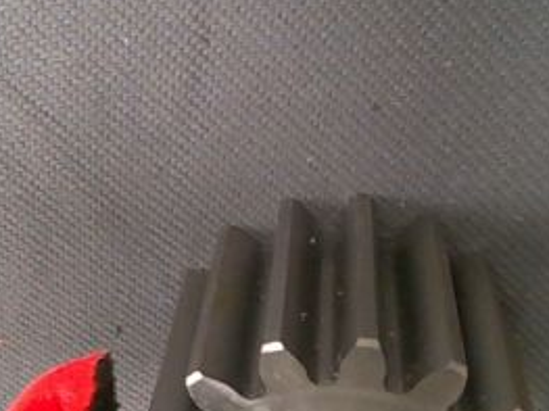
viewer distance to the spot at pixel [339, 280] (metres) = 0.088
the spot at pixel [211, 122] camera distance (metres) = 0.092
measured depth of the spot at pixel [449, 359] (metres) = 0.076
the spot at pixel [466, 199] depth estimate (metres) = 0.095
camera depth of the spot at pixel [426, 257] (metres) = 0.090
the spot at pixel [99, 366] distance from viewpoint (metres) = 0.088
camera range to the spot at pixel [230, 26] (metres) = 0.086
